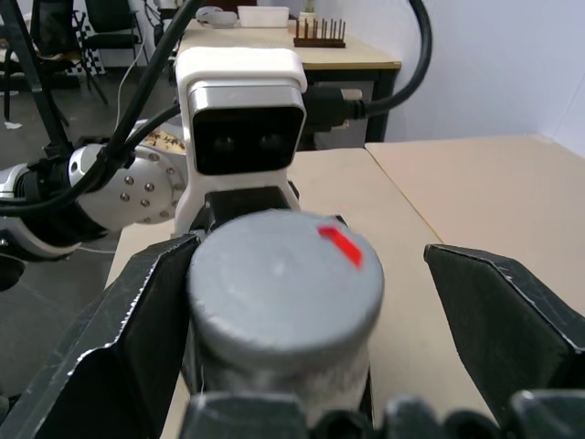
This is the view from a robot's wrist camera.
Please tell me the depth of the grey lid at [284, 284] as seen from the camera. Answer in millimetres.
The camera is 81 millimetres from the grey lid at [284, 284].
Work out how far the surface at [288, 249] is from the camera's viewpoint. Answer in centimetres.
9.1 centimetres from the camera.
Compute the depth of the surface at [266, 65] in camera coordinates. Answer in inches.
Approximately 5.3 inches.
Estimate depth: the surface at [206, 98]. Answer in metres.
It's roughly 0.125 metres from the lens.
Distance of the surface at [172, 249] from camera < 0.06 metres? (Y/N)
N
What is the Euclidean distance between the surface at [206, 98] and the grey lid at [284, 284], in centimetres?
Roughly 7.6 centimetres.
